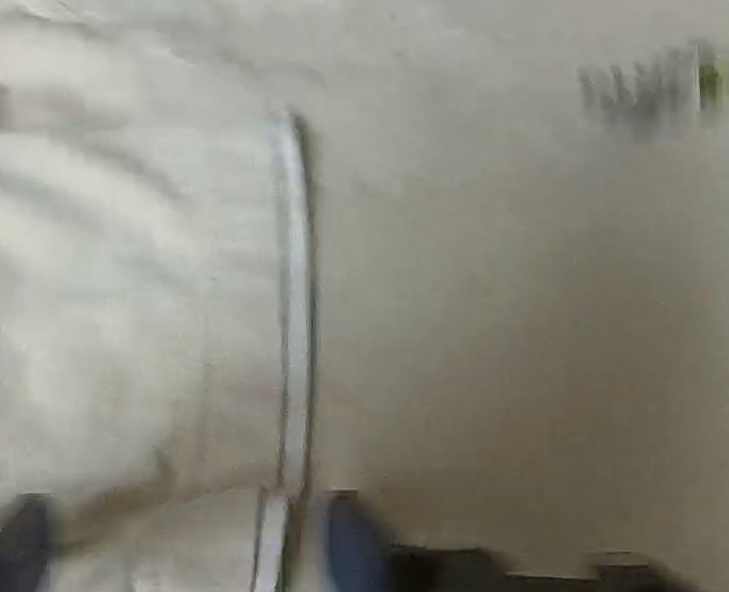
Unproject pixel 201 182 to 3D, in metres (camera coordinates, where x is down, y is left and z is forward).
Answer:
(-0.032, 0.046, 0.222)

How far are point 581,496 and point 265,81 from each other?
0.519ft

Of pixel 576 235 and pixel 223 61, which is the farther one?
pixel 223 61

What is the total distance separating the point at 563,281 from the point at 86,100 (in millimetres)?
160

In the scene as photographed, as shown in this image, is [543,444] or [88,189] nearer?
[543,444]

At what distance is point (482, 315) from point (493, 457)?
0.037 metres

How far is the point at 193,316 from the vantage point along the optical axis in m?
0.195

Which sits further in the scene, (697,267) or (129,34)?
(129,34)

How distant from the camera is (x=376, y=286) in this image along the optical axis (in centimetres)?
20.0

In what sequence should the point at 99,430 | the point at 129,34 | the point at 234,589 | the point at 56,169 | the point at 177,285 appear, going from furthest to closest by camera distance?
the point at 129,34 > the point at 56,169 > the point at 177,285 > the point at 99,430 > the point at 234,589

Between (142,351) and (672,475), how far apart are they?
13.0 cm

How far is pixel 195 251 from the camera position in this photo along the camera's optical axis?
0.207 meters

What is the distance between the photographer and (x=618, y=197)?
0.216m

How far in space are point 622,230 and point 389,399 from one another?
0.268 feet

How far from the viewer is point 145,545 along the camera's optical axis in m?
0.161

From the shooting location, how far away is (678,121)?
23.5cm

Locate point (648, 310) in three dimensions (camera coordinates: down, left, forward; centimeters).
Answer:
(0.3, -7.3, 19.4)

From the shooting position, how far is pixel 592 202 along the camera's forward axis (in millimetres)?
216

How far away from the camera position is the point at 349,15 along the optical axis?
10.49 inches

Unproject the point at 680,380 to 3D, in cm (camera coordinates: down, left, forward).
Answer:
(1.9, -7.8, 18.3)

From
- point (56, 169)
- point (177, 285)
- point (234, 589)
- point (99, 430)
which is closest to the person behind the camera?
point (234, 589)

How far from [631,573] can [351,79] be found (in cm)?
18.5

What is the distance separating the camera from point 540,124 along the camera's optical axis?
0.765ft
